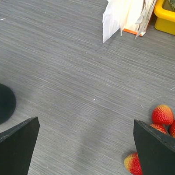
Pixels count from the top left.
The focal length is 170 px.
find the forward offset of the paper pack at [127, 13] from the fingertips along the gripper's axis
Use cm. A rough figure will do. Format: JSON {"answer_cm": 28}
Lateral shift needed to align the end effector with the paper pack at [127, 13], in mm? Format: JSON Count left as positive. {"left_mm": -80}
